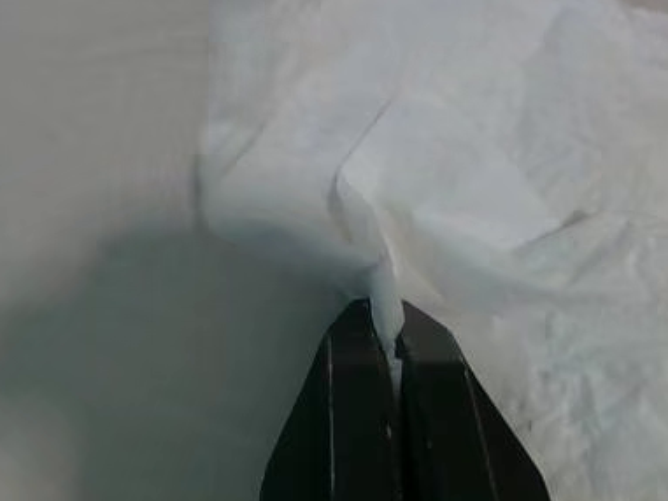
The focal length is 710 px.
depth of the spot at pixel (x=449, y=316)
(Unit: millimeters)
Answer:
104 mm
Along the viewing direction, how far away is the white tissue at (x=497, y=221), in millimeters?
Answer:
111 mm
How far is the spot at pixel (x=449, y=316) away from the white tissue at (x=497, y=221), in millimeters?
Answer:
18 mm
distance from the spot at pixel (x=0, y=379) to the spot at pixel (x=88, y=253), in millimeters?
Answer:
26 mm
Would you say the spot at pixel (x=100, y=338) lies more than 300 mm from where the camera is? Write 1 for yes and 0 for no.
Answer:
0
What's the distance from my viewpoint to the spot at pixel (x=446, y=79), in millimeters?
Answer:
124 mm
Where along the depth axis is the spot at pixel (x=542, y=149), counting from the camera, in millimeters?
Answer:
119 mm
How far is the spot at pixel (x=0, y=379) from where the picture was taken, in millimeters?
Answer:
124 mm
